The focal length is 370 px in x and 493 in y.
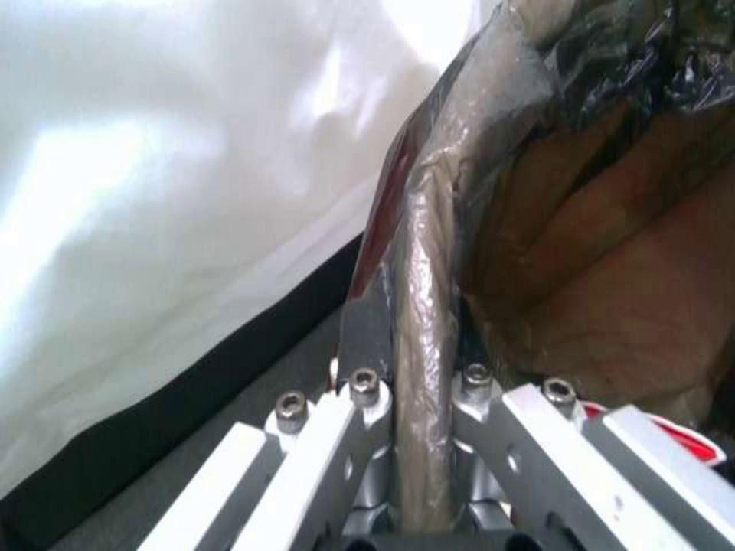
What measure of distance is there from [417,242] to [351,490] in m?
0.05

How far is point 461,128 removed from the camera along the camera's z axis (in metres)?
0.12

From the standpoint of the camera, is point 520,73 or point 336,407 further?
point 520,73

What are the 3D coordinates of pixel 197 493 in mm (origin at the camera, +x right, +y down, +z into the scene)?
(-34, 32, 74)

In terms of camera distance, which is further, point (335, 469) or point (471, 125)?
point (471, 125)

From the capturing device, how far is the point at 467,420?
9.8cm

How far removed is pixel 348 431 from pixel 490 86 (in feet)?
0.30

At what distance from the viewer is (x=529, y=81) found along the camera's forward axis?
12.9 cm

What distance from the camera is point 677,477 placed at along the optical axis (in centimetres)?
7.0

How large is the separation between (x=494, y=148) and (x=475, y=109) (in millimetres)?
13

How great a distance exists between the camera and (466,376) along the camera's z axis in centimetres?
10.2

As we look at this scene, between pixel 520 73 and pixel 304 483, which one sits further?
pixel 520 73

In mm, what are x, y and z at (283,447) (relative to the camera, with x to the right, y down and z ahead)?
(-21, 32, 94)

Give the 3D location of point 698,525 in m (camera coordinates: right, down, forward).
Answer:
(0.058, 0.033, 0.065)

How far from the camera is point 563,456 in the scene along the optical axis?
0.07 m

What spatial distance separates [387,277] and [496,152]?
0.05 m

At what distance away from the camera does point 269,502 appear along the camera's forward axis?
0.231 feet

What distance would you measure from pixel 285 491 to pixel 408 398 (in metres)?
0.04

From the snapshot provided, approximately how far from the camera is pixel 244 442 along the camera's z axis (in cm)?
8.5

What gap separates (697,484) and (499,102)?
9.2cm

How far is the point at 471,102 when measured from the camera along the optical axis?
0.12m
